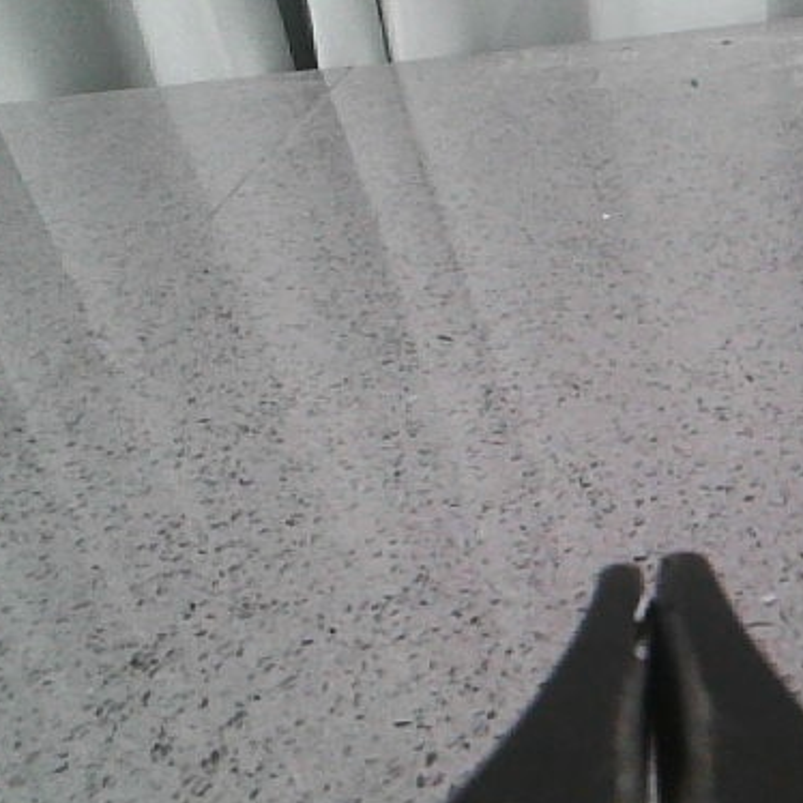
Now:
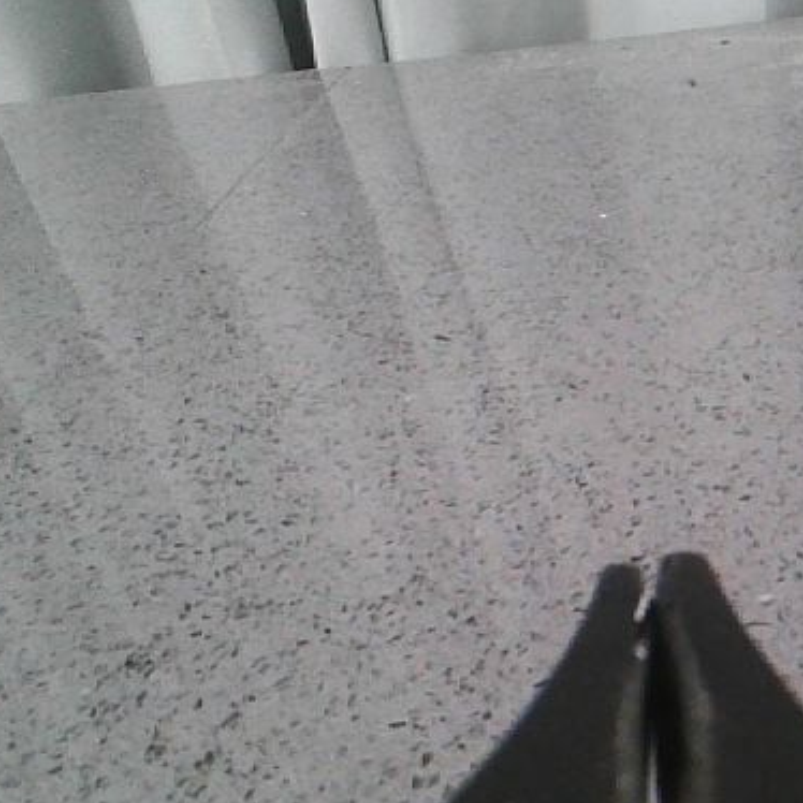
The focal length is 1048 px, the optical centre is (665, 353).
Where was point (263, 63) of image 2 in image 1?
[265, 63]
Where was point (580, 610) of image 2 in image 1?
[582, 611]
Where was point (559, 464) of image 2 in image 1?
[562, 465]
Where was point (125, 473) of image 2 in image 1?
[129, 473]
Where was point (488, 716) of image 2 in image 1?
[492, 715]
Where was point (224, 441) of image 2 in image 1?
[228, 441]
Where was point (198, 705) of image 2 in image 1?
[204, 704]
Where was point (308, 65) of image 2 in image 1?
[310, 65]
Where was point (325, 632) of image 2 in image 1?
[329, 631]
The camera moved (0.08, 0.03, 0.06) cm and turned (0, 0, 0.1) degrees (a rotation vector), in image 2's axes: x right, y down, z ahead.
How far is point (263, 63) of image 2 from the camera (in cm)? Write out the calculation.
Same point in image 1: (265, 63)
Lens distortion: small
Corrected for the turn = (265, 63) rotated by (0, 0, -0.1) degrees = (264, 64)
Disparity in x = 264 - 263 = 1 px, too small to triangulate
Estimated depth ≈ 64.8 cm
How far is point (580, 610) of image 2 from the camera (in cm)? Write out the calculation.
Same point in image 1: (582, 611)
Lens distortion: small
Corrected for the turn = (582, 611) rotated by (0, 0, -0.1) degrees = (582, 611)
Disparity in x = 582 - 580 = 2 px, too small to triangulate
Estimated depth ≈ 22.6 cm
